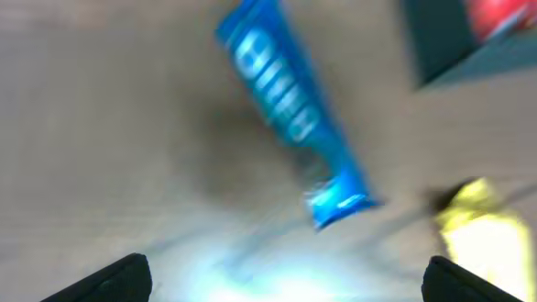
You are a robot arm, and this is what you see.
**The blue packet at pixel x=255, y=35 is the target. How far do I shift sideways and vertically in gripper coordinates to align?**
left by 2.1 cm, up by 6.2 cm

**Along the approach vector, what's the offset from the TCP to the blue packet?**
approximately 16.3 cm

